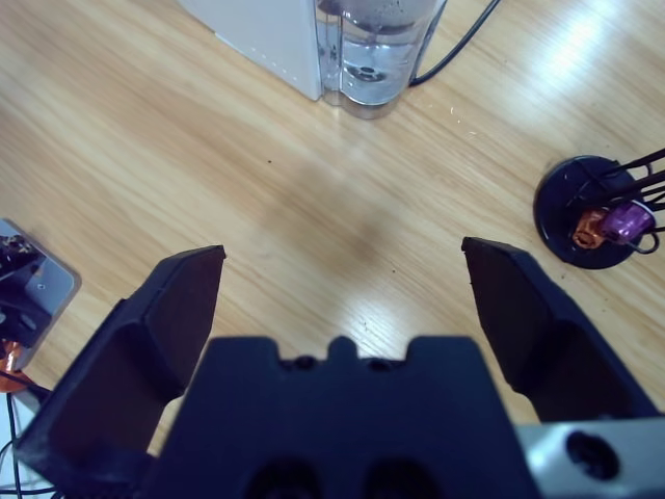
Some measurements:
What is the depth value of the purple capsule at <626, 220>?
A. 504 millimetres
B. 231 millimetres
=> B
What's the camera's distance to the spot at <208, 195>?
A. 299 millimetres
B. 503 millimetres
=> A
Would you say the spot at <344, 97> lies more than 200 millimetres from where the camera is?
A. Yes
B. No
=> A
